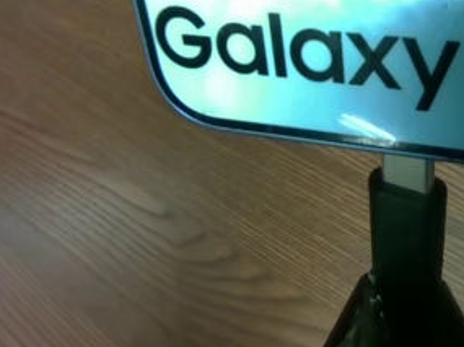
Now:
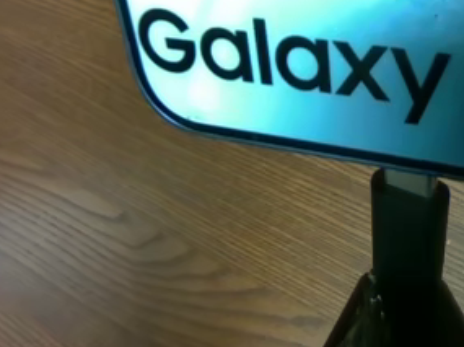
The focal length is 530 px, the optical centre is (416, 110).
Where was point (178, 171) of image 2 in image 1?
[223, 172]
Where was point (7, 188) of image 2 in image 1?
[59, 177]
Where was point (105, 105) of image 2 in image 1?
[154, 100]
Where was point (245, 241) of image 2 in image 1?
[288, 248]
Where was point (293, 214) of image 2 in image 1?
[339, 224]
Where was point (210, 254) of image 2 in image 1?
[253, 259]
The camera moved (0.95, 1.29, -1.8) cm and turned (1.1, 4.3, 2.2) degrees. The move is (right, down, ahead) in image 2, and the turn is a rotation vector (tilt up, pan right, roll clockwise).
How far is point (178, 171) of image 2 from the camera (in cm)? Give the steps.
Match in image 1: (223, 172)
Lens distortion: small
Without the rotation = (223, 172) rotated by (-1.1, -4.3, -2.2) degrees = (179, 193)
Shift in y = 193 - 171 = 22 px
Pixels from centre = 193 - 110 = 83 px
Depth = (focal length * move down - pixels from centre * move ahead) / shift = (530 * 1.29 - 83 * (-1.8)) / 22 = (683.7 - (-149.4)) / 22 = 833.1 / 22 = 37.9 cm
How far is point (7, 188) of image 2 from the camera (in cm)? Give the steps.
Match in image 1: (59, 177)
Lens distortion: too large to triangulate
Estimated depth: about 44.3 cm
